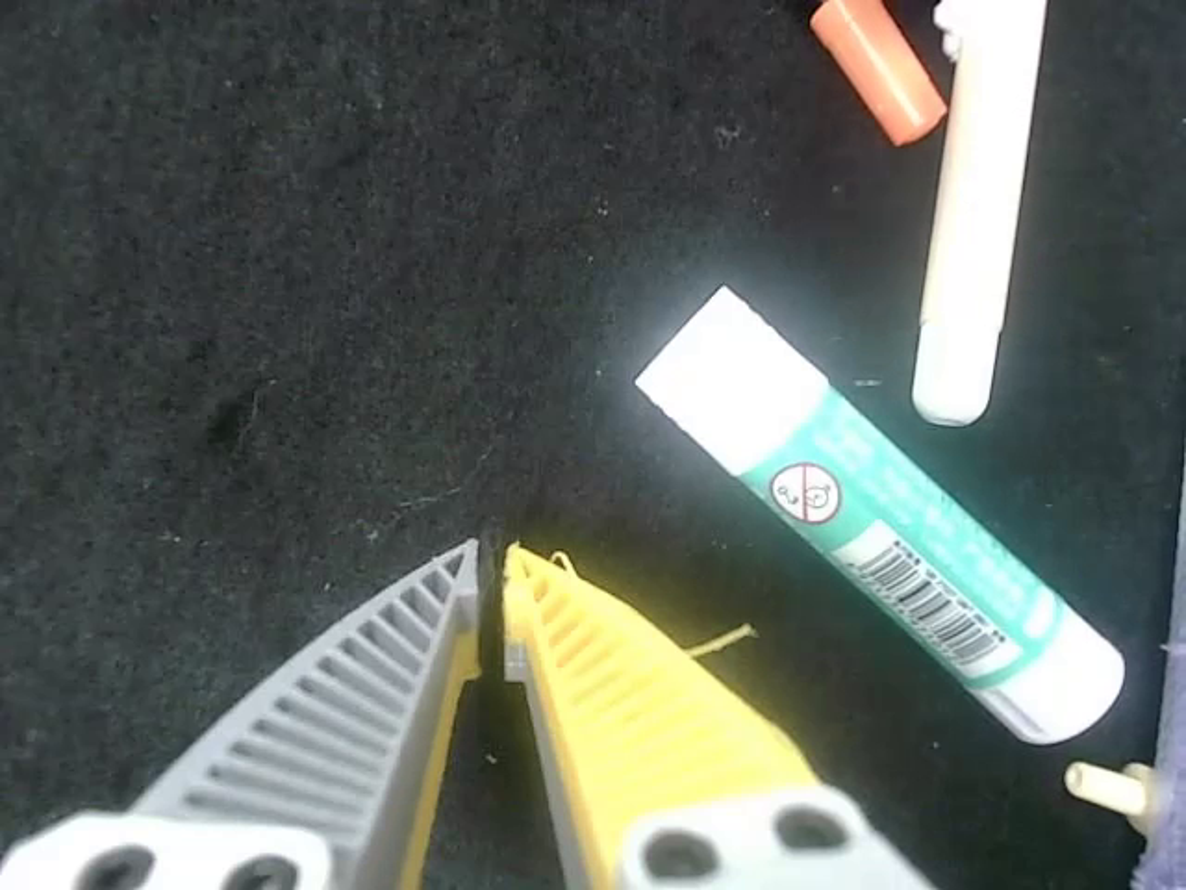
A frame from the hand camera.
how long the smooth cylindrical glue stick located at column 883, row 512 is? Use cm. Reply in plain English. Judging from the image, the smooth cylindrical glue stick located at column 883, row 512 is about 8.0cm long.
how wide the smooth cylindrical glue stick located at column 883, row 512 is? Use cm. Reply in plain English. The real-world width of the smooth cylindrical glue stick located at column 883, row 512 is close to 1.8cm.
